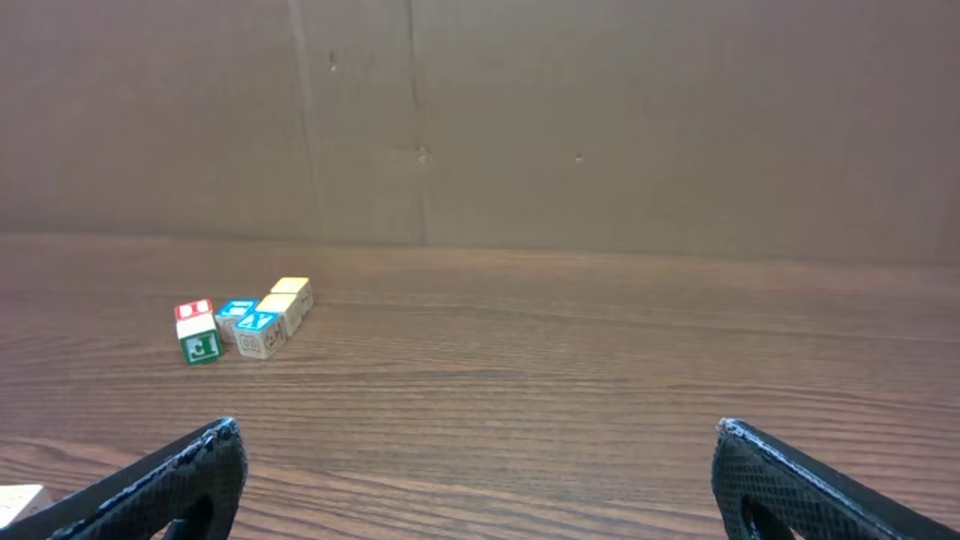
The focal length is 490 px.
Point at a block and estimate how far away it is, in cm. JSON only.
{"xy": [258, 330], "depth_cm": 42.0}
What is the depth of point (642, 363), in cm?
41.3
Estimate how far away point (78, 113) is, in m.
0.657
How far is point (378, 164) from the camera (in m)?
0.614
